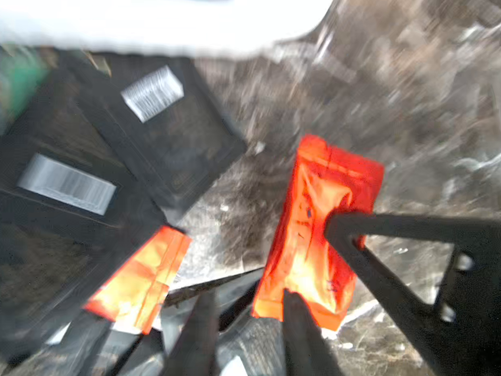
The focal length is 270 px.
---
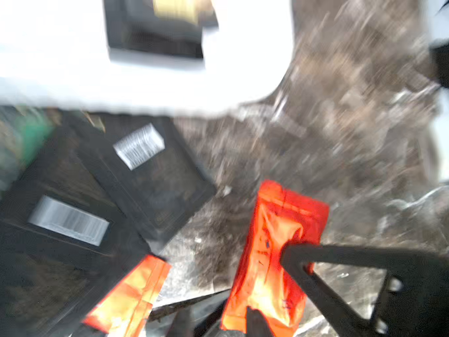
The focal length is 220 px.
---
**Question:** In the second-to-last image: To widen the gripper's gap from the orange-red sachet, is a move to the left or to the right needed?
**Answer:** Right

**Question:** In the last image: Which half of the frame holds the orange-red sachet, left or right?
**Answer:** Left

